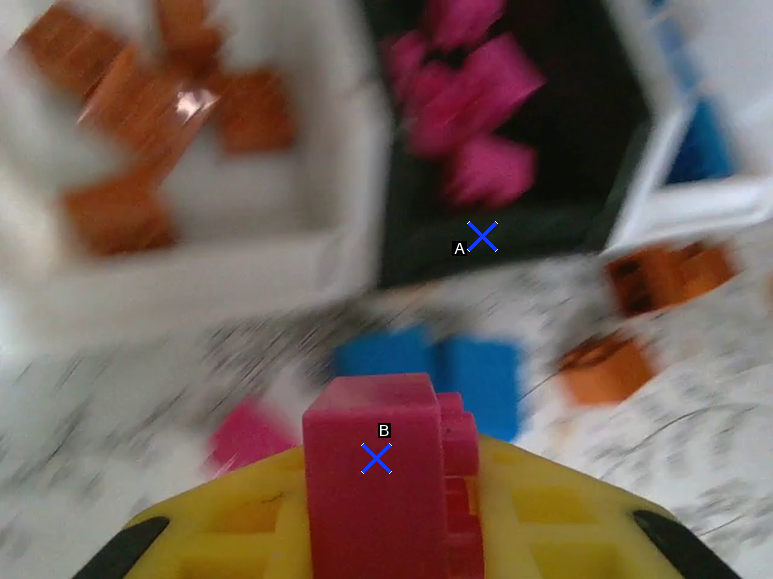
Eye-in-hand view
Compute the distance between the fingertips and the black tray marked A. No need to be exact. ~11 cm.
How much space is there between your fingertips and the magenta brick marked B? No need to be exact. ~3 cm.
